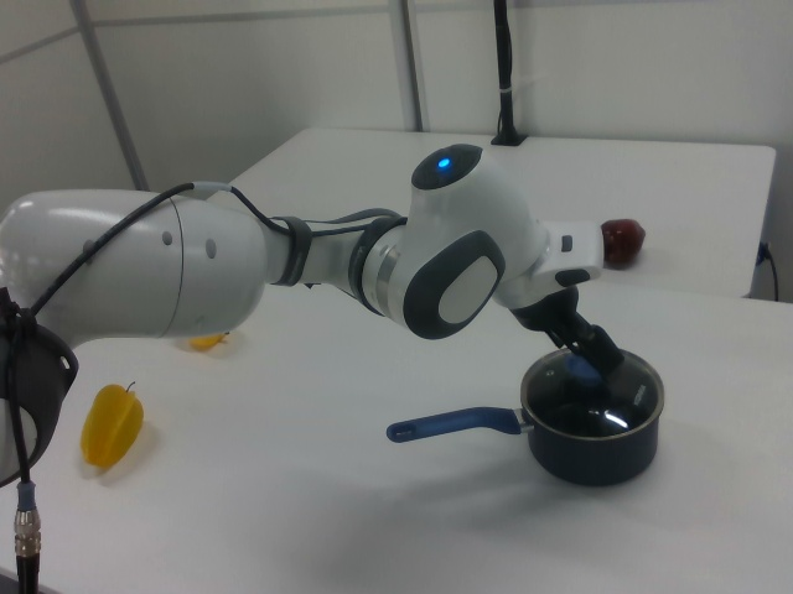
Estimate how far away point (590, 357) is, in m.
0.830
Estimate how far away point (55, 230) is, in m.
0.492
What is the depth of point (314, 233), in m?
0.723
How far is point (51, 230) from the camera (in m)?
0.491
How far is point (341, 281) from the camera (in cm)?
76.0
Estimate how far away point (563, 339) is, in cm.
83.1
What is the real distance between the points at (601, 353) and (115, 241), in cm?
50.9
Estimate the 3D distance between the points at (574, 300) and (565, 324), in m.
0.028
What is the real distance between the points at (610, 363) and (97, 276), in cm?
54.0
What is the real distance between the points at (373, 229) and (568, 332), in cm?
24.3
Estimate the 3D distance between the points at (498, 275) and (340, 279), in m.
0.163
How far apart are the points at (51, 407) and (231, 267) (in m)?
0.153
